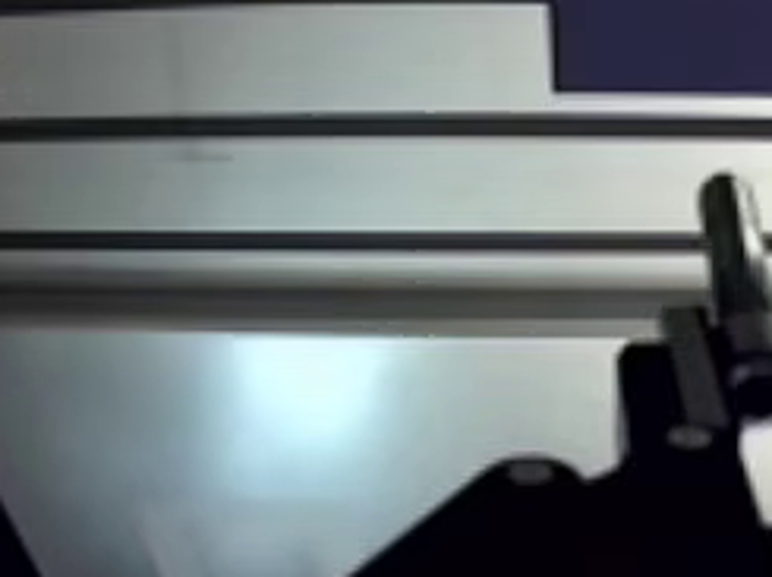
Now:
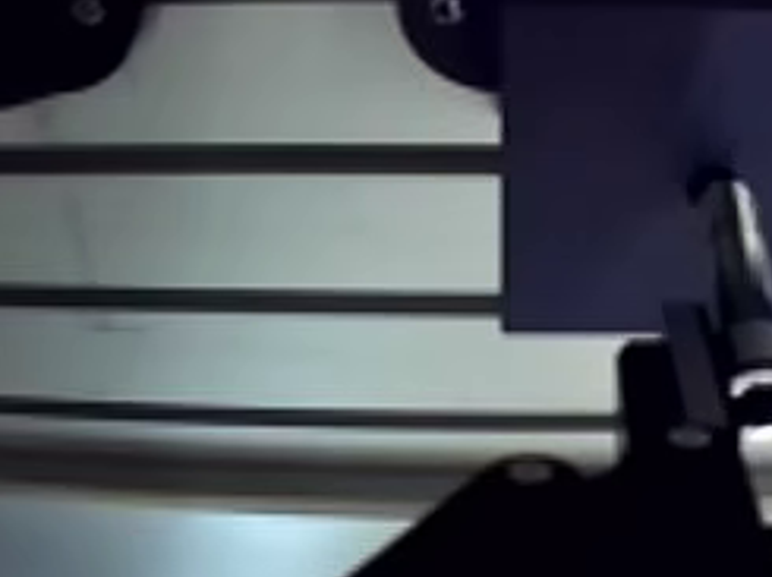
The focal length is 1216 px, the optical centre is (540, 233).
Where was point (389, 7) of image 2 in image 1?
out of view
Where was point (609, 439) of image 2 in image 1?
[634, 261]
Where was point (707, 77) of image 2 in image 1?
out of view
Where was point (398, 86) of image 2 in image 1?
out of view
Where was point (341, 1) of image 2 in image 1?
out of view
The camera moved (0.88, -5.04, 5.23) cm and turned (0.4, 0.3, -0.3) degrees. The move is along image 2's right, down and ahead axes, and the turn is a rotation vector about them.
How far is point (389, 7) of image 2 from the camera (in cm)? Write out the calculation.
Match in image 1: out of view, so can't triangulate
Estimated depth ≈ 26.7 cm
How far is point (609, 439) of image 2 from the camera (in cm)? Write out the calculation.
Match in image 1: (634, 261)
Lens distortion: small
Corrected for the turn = (634, 261) rotated by (-0.4, -0.3, 0.3) degrees = (627, 270)
Parallax in y = 270 − 439 = -169 px
Pixels from centre = 270 − 233 = 37 px
Depth = (focal length × move down − pixels from centre × move ahead) / parallax = (1216 × (-5.04) − 37 × 5.23) / (-169) = (-6128.64 − 193.51) / (-169) = -6322.15 / (-169) = 37.4 cm
